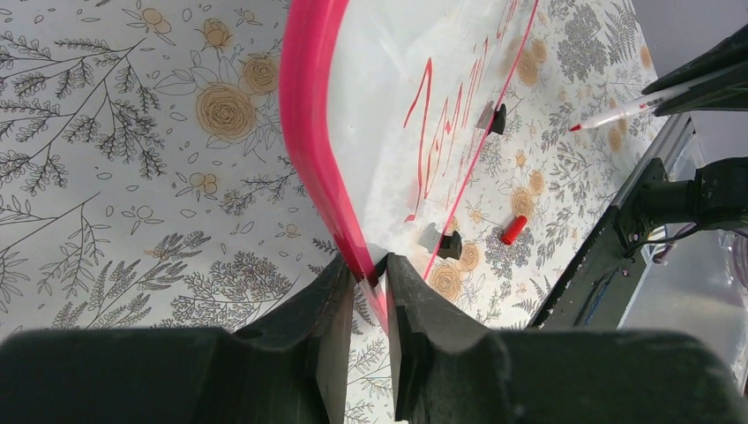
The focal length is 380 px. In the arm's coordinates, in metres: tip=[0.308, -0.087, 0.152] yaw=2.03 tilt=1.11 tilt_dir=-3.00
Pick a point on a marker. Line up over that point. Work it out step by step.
Marker: at (647, 102)
Spot straight below the gripper: (266, 267)
Offset right in the image ≈ 0.204 m
Offset up in the image ≈ 0.110 m
Image right, in the arm's axes = (cos(yaw), sin(yaw)) = (cos(2.03), sin(2.03)) = (-0.443, 0.896)
Image up, in the arm's axes = (-sin(yaw), cos(yaw)) = (-0.896, -0.443)
Move = offset right × image right + offset up × image up = 0.204 × (-0.443, 0.896) + 0.110 × (-0.896, -0.443) = (-0.189, 0.134) m
New position = tip + move = (0.308, -0.087) + (-0.189, 0.134) = (0.119, 0.047) m
Distance to move = √((-0.189)² + 0.134²) = 0.232 m
Lined up already (within 0.02 m)? 0.232 ≥ 0.02, so no
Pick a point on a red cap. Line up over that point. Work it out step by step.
Red cap: at (512, 231)
Spot straight below the gripper: (266, 267)
Offset right in the image ≈ 0.263 m
Offset up in the image ≈ 0.041 m
Image right, in the arm's axes = (cos(yaw), sin(yaw)) = (cos(2.03), sin(2.03)) = (-0.443, 0.896)
Image up, in the arm's axes = (-sin(yaw), cos(yaw)) = (-0.896, -0.443)
Move = offset right × image right + offset up × image up = 0.263 × (-0.443, 0.896) + 0.041 × (-0.896, -0.443) = (-0.153, 0.217) m
New position = tip + move = (0.308, -0.087) + (-0.153, 0.217) = (0.155, 0.130) m
Distance to move = √((-0.153)² + 0.217²) = 0.266 m
Lined up already (within 0.02 m)? 0.266 ≥ 0.02, so no
